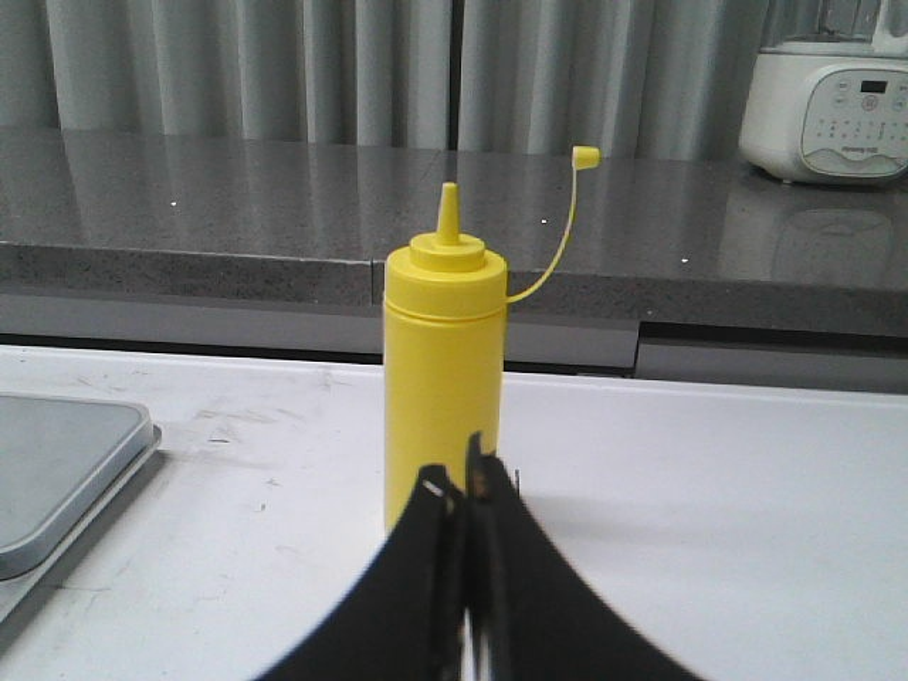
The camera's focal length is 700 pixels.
claw tip to the bottle distance: 22 centimetres
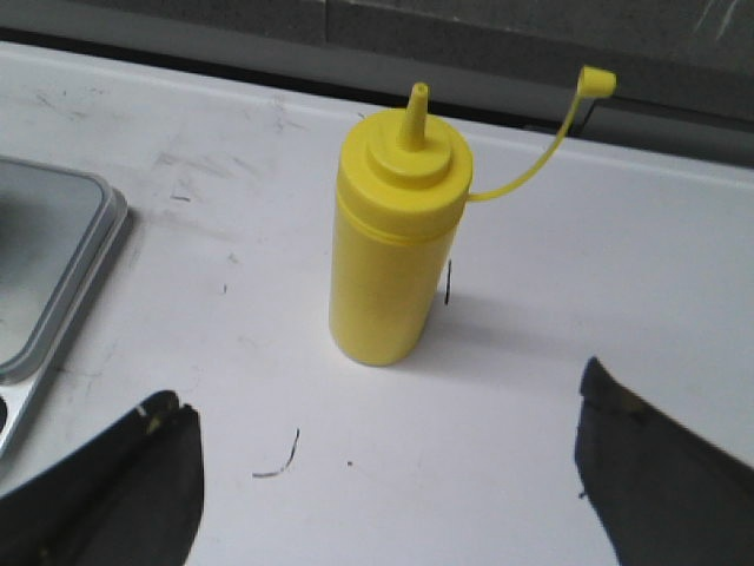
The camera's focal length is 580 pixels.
claw tip to the scale near (48, 282) distance: 31 centimetres
